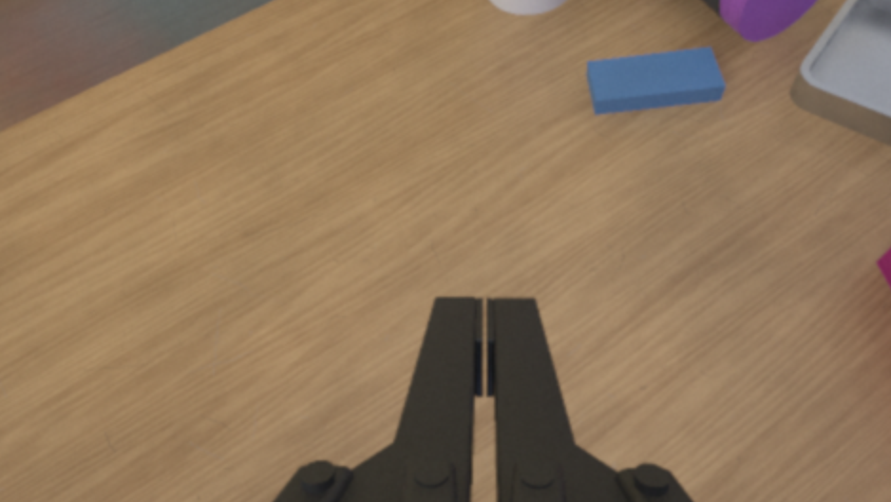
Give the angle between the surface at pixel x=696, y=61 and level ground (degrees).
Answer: 0
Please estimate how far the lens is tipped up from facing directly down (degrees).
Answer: 31
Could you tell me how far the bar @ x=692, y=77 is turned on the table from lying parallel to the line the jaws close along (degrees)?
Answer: 4
